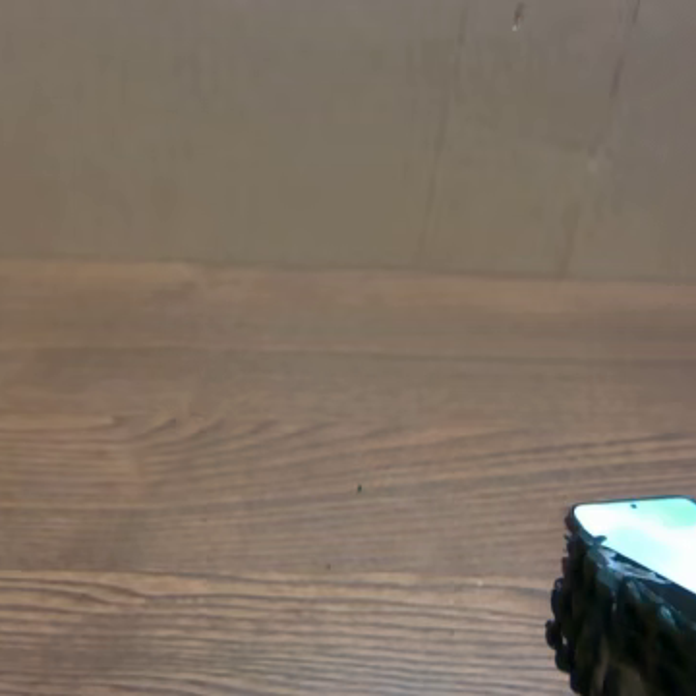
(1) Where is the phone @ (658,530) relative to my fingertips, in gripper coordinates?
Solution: right by 201 millimetres / down by 154 millimetres / forward by 178 millimetres
